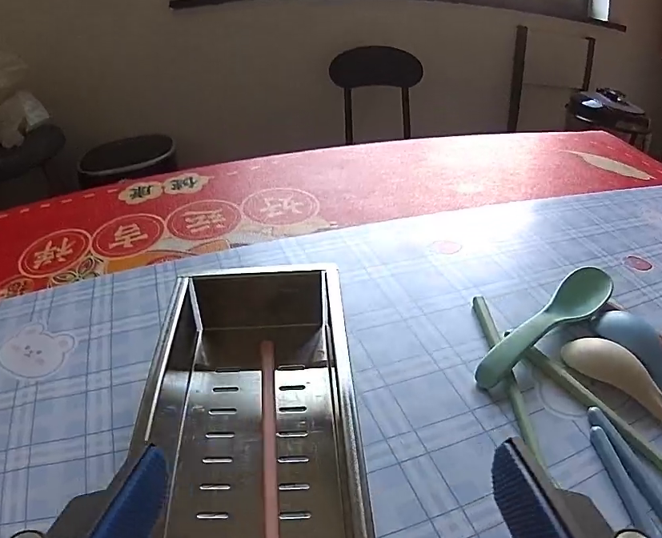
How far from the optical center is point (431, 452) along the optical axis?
228 millimetres

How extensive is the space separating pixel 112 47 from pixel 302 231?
0.94 meters

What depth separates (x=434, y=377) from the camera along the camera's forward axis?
0.895 feet

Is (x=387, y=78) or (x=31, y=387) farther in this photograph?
(x=387, y=78)

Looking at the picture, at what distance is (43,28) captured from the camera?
93.2 centimetres

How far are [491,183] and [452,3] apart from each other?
1032mm

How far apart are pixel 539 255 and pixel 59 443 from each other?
0.38 m

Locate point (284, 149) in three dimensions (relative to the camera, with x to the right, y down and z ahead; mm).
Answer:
(-125, -327, 1315)

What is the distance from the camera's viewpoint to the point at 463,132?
148.9cm

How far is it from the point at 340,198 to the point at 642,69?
1.81 m

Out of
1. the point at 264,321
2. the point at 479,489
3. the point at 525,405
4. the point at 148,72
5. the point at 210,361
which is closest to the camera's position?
the point at 479,489

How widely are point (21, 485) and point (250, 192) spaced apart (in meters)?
0.36

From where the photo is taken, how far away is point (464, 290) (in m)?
0.34

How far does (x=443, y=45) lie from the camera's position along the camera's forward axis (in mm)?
1322

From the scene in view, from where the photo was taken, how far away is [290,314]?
0.31 metres

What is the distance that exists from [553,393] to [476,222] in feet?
0.69

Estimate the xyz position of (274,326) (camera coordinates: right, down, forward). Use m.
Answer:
(-0.036, 0.036, 0.309)

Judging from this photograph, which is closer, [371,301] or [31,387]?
[31,387]

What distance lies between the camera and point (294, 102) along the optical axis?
4.138 ft

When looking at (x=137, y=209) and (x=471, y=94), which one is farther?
(x=471, y=94)

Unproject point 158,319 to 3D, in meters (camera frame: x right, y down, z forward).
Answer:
(-0.117, 0.033, 0.319)

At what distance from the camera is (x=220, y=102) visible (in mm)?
1195

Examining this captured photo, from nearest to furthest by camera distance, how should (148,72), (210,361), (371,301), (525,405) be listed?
(525,405) → (210,361) → (371,301) → (148,72)
